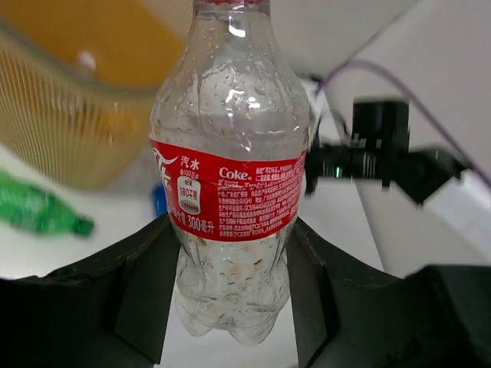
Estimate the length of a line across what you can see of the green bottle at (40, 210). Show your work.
Actual size ≈ 5.7 cm
Edge pixels: (31, 232), (49, 193)
Size in the image = sqrt((49 - 31)^2 + (232 - 193)^2) = 43 px
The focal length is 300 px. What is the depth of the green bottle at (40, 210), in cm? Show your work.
Depth = focal length * actual size / size in the image = 300 * 5.7 / 43 = 39.8 cm
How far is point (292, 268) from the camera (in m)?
0.125
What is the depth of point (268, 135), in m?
0.096
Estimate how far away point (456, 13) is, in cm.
66.6
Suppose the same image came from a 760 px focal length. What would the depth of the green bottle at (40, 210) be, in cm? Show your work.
Depth = focal length * actual size / size in the image = 760 * 5.7 / 43 = 100.7 cm
